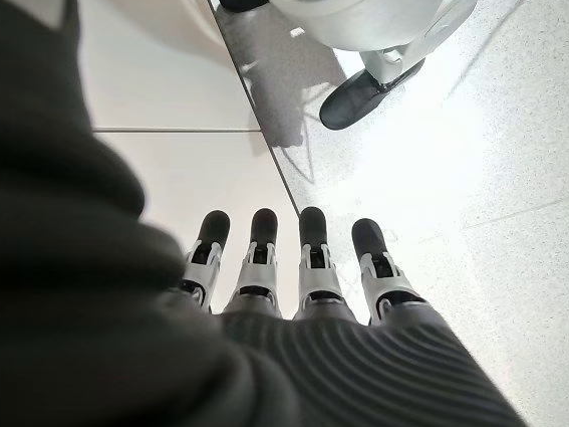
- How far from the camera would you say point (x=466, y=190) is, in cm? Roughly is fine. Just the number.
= 56
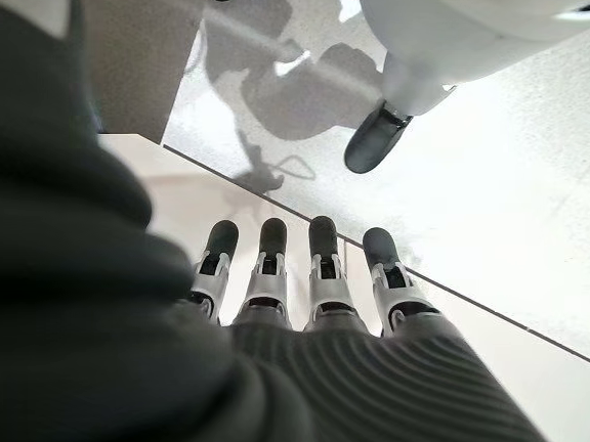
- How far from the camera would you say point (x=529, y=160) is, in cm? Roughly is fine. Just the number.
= 55
